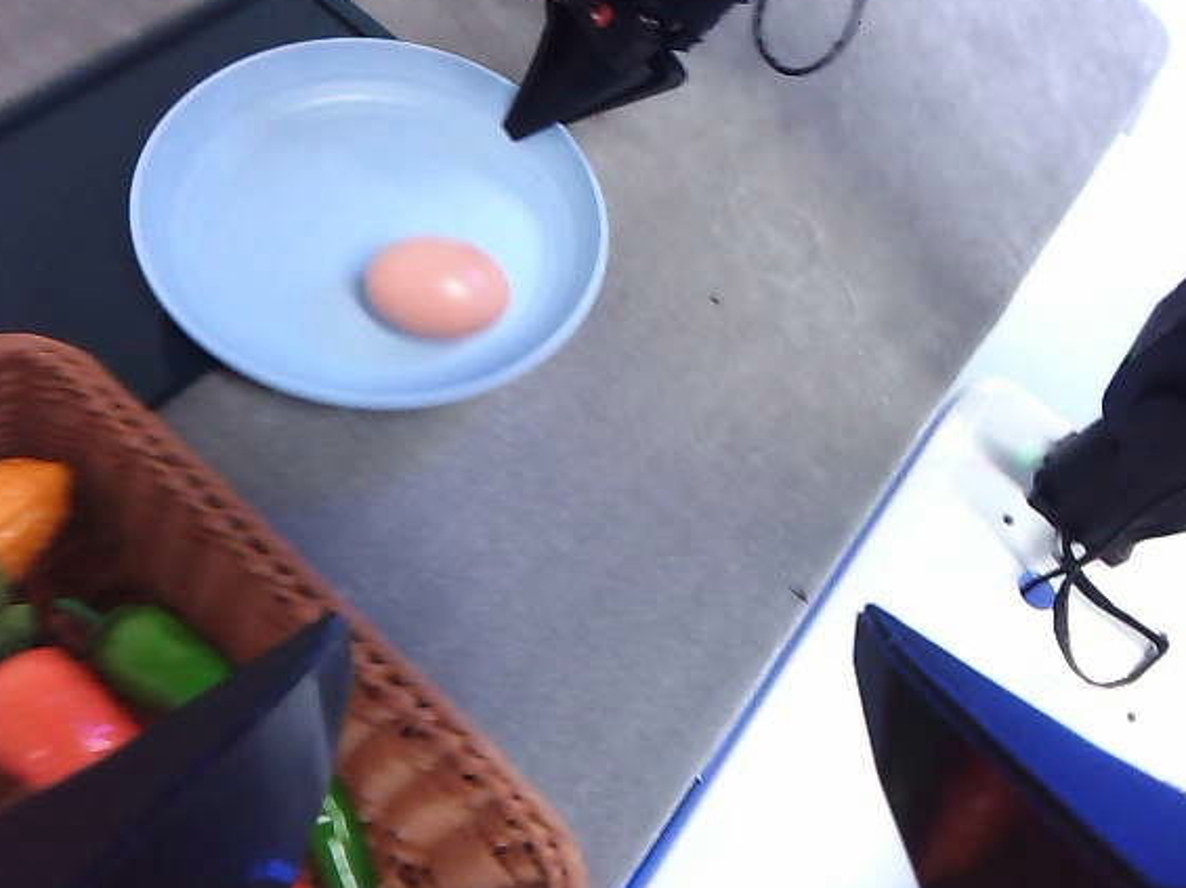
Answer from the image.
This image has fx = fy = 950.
What's the minimum gripper opening that fits around the brownish-pink egg near 437,288? Tell me briefly.
Best guess: 2.6 inches.
Which is at less depth: the light-blue plate near 276,175 or the woven basket near 150,513? Answer in a sentence.
The nearer one is the woven basket.
The brownish-pink egg near 437,288 is how far from the camera? Answer in a sentence.
That's 17.2 inches.
